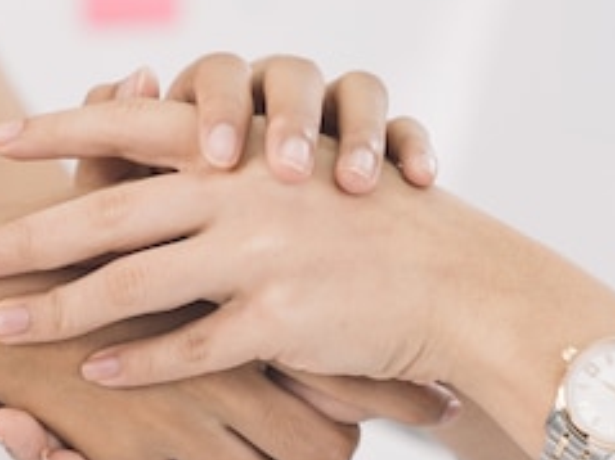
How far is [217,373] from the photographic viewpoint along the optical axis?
0.88 m

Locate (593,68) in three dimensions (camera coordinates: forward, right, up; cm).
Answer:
(206, 36, 21)

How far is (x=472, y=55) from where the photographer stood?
2115 millimetres

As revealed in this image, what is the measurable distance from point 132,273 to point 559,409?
230 millimetres

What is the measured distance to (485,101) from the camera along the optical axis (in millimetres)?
2101

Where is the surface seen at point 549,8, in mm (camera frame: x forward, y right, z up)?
(2090, 312, 286)

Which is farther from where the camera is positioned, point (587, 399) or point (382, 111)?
point (382, 111)

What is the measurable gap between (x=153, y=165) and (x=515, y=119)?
4.10 ft

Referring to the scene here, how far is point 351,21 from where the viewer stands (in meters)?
2.18

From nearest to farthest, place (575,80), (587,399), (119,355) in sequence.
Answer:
1. (587,399)
2. (119,355)
3. (575,80)

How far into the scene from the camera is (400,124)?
34.8 inches

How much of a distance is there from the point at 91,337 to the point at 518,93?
1.28 meters

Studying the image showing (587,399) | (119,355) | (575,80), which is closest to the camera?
(587,399)

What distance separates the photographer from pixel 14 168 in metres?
1.32

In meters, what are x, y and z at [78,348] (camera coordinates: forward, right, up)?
(0.89, -0.13, -0.07)

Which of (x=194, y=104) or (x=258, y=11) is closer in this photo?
(x=194, y=104)

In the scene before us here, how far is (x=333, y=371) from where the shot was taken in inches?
32.8

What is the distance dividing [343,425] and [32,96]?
56.9 inches

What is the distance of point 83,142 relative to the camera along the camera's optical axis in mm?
865

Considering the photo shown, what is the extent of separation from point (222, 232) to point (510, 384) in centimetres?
17

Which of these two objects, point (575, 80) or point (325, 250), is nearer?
point (325, 250)

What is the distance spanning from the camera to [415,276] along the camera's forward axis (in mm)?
794

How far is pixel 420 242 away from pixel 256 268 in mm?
84
